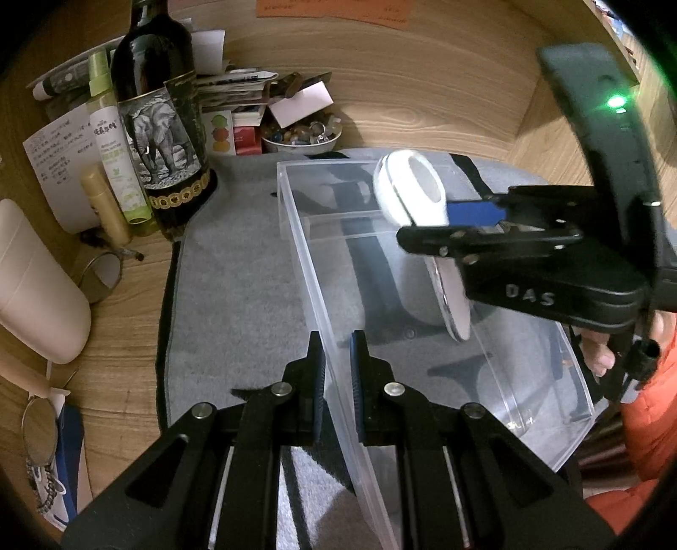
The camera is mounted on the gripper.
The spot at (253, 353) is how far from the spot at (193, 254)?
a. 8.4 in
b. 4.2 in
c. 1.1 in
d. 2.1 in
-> b.
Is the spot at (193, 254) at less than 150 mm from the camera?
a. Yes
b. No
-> b.
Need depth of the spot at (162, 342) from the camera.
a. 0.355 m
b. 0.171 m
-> b.
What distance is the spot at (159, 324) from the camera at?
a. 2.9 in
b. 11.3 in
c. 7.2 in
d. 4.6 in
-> c.
